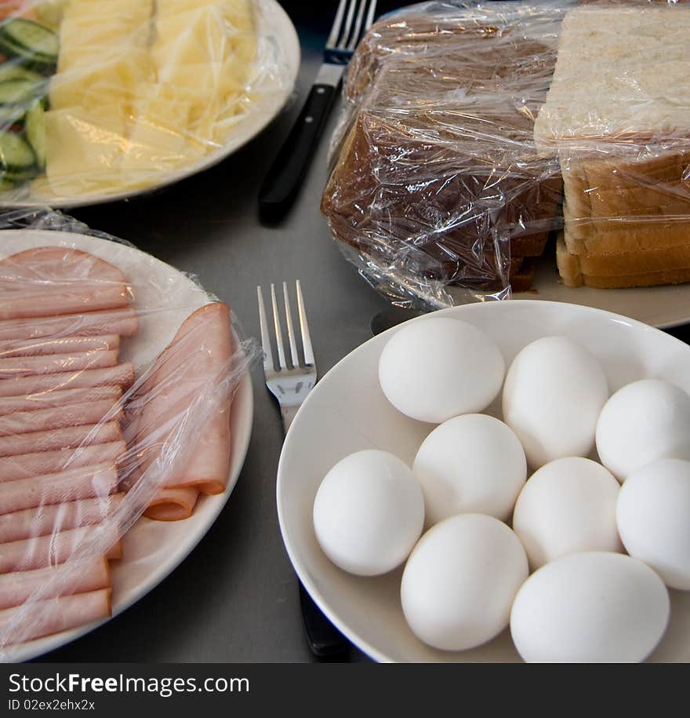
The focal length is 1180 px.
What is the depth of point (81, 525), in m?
0.471
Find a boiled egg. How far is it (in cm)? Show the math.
Location: (590, 610)
Edges: (510, 621), (669, 602)
Apparent span = √((669 − 510)² + (621 − 602)²) = 160 px
Physical span ≈ 5.6 cm
Distance from the camera = focal length × physical span / apparent span = 1180 × 5.6 / 160 = 41.3 cm
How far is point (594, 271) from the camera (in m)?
0.554
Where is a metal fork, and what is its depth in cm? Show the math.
Location: (291, 399)
Edges: (285, 282), (322, 653)
Apparent span = √((322 − 285)² + (653 − 282)²) = 373 px
Physical span ≈ 17.0 cm
Distance from the camera = focal length × physical span / apparent span = 1180 × 17.0 / 373 = 53.8 cm
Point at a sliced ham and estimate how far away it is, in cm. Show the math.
Location: (180, 393)
Edges: (161, 511), (202, 307)
Apparent span = √((202 − 161)² + (511 − 307)²) = 208 px
Physical span ≈ 9.0 cm
Distance from the camera = focal length × physical span / apparent span = 1180 × 9.0 / 208 = 51.1 cm
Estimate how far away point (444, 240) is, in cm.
55.6
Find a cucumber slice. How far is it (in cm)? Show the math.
Location: (37, 133)
Edges: (34, 102), (41, 171)
Apparent span = √((41 − 34)² + (171 − 102)²) = 69 px
Physical span ≈ 3.8 cm
Distance from the camera = focal length × physical span / apparent span = 1180 × 3.8 / 69 = 65.0 cm
